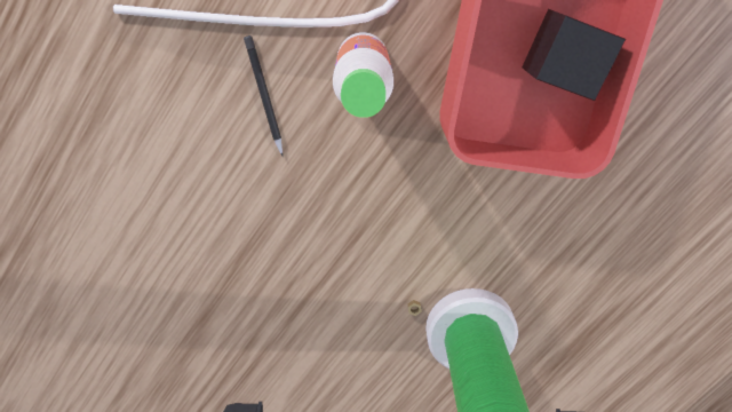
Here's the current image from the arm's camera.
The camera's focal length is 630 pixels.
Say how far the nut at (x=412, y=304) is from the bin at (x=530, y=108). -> Estimated: 22.1 centimetres.
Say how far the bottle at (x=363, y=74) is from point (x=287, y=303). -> Estimated: 29.9 centimetres.
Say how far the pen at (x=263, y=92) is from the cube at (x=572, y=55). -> Estimated: 25.3 centimetres.
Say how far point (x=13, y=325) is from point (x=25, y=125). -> Estimated: 21.7 centimetres.
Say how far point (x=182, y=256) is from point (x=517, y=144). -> Estimated: 33.4 centimetres.
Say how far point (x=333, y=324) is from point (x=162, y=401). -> Estimated: 21.0 centimetres.
